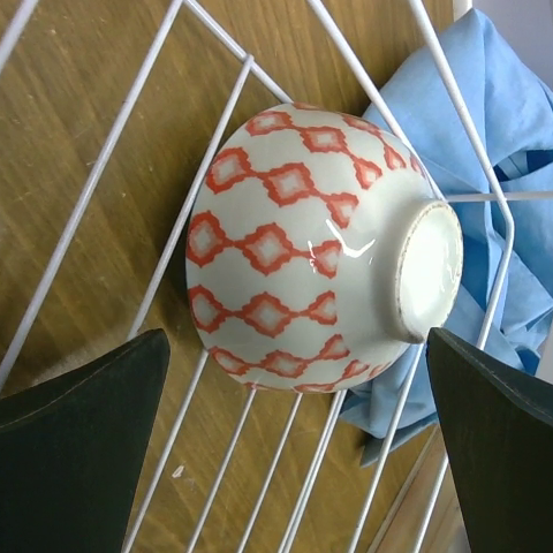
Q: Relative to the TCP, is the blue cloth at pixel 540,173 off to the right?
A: yep
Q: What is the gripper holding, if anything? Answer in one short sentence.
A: The gripper doesn't appear to be holding anything, as its fingers are open with the bowl between and beyond them.
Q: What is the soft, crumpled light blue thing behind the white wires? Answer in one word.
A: Cloth
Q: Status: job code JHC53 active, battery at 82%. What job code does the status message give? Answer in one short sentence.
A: The job code is JHC53.
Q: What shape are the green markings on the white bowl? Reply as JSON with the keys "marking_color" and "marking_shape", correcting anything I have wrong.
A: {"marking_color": "red", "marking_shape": "diamond-like"}
